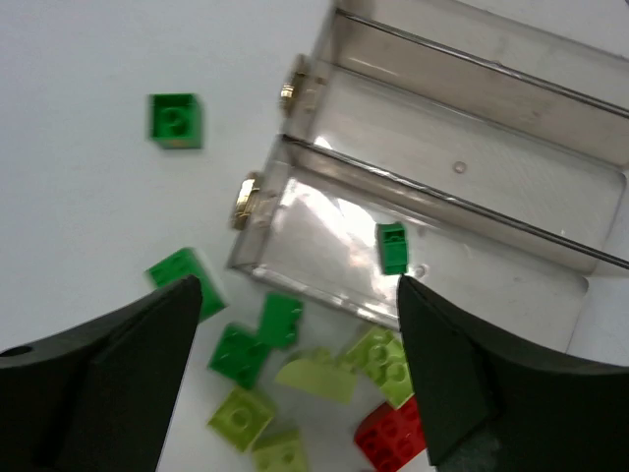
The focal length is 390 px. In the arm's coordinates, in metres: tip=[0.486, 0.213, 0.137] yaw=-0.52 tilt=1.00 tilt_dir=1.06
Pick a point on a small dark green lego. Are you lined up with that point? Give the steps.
Small dark green lego: at (175, 117)
Going straight down, the gripper lands at: (307, 284)
Error right in the picture ≈ -0.092 m
Error up in the picture ≈ 0.114 m
Picture right, in the arm's axes = (cos(yaw), sin(yaw)) = (cos(-0.52), sin(-0.52)) = (0.868, -0.497)
Picture up, in the arm's axes = (-sin(yaw), cos(yaw)) = (0.497, 0.868)
Move = error right × picture right + error up × picture up = -0.092 × (0.868, -0.497) + 0.114 × (0.497, 0.868) = (-0.023, 0.145) m
Goal = tip + move = (0.486, 0.213) + (-0.023, 0.145) = (0.463, 0.358) m
Distance to move = √((-0.023)² + 0.145²) = 0.147 m
Lined up (within 0.02 m)? 0.147 ≥ 0.02, so no
